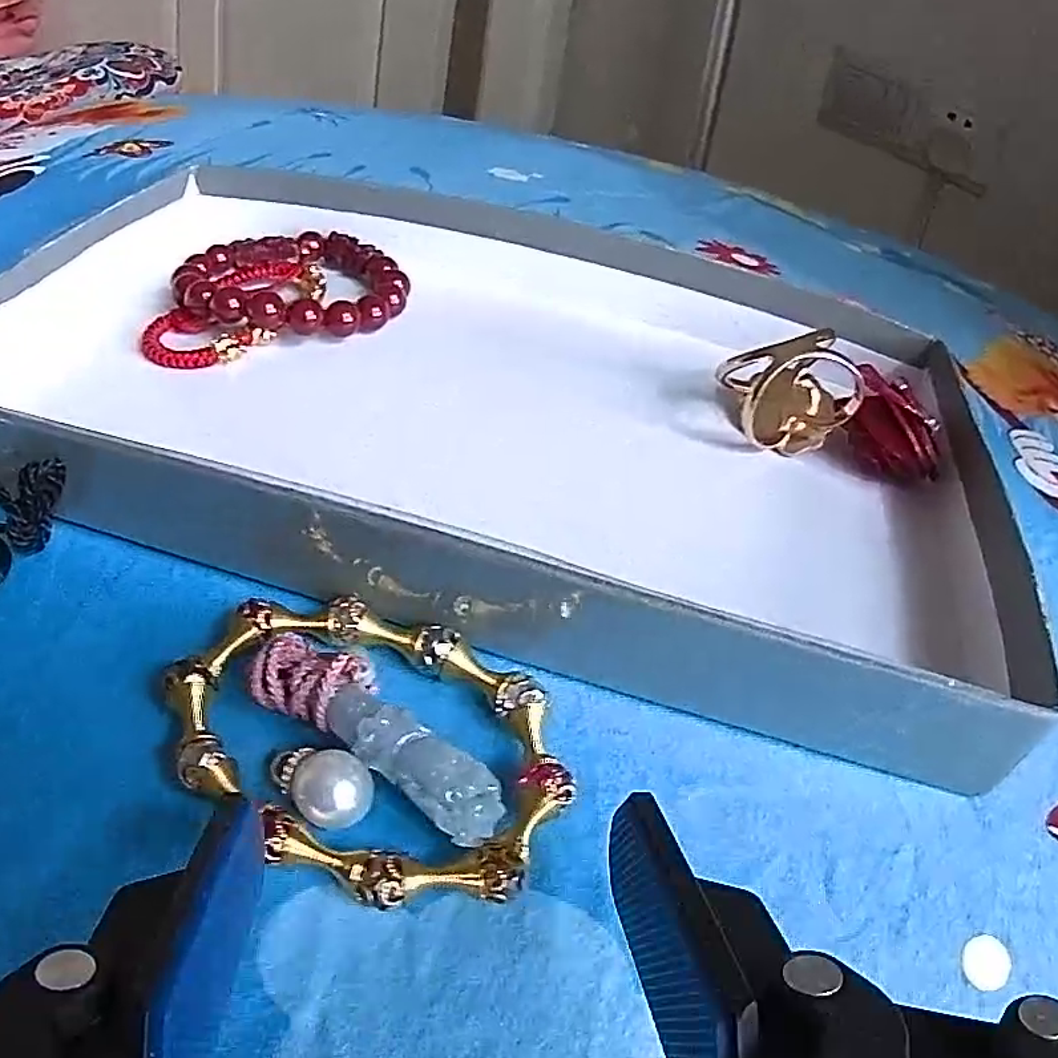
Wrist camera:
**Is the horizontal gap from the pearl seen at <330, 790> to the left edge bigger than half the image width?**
no

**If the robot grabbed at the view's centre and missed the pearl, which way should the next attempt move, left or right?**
left

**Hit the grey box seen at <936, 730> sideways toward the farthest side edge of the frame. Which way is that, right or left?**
left

